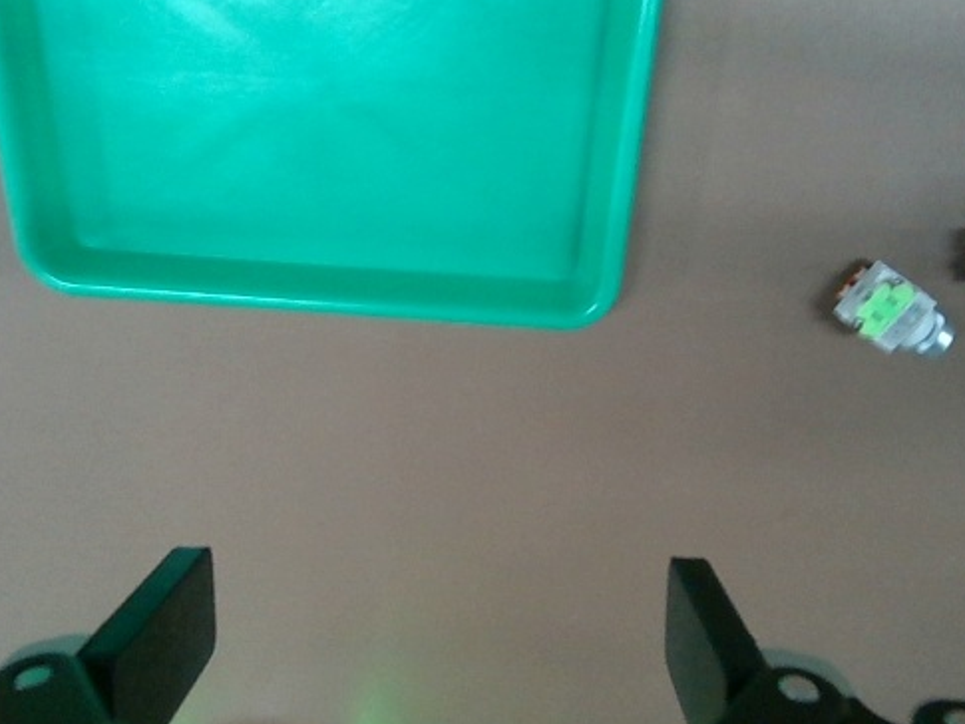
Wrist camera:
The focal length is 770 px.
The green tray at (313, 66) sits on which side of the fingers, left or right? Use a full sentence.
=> Aligning the TCP with the green tray requires a shift to the left.
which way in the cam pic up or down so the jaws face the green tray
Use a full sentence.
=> For pointing at the green tray, the required shift in the wrist image is up.
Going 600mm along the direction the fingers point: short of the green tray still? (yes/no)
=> no
